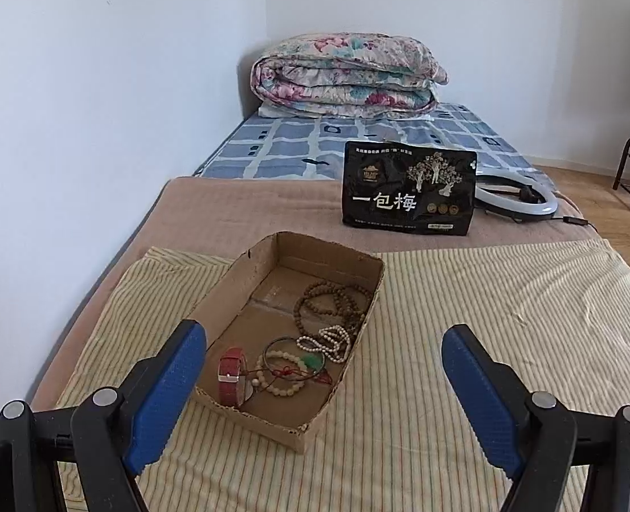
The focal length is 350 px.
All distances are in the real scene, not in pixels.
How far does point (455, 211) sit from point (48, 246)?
64.7 cm

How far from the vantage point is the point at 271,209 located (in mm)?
676

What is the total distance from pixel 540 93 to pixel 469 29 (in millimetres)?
558

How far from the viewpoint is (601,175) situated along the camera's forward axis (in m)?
1.702

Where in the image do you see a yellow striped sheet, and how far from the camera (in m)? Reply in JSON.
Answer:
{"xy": [518, 329], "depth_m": 0.415}

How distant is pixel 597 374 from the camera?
0.335 metres

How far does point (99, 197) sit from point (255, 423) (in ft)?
1.458

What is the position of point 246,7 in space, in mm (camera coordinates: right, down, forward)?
(-274, -961, 1103)

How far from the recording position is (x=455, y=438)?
30.7cm

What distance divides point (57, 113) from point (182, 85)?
437 mm

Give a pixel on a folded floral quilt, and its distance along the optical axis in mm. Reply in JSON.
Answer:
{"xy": [348, 73], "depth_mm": 1166}

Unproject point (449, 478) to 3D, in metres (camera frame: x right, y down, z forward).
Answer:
(0.128, 0.218, 0.272)

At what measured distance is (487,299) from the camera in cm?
46.4

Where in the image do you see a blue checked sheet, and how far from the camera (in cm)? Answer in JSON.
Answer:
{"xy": [274, 147], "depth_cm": 101.1}

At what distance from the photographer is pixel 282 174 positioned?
0.821 metres

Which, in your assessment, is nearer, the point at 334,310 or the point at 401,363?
the point at 401,363

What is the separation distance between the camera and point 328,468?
0.963ft

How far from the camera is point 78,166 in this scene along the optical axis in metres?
0.435

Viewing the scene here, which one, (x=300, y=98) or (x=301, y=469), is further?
(x=300, y=98)
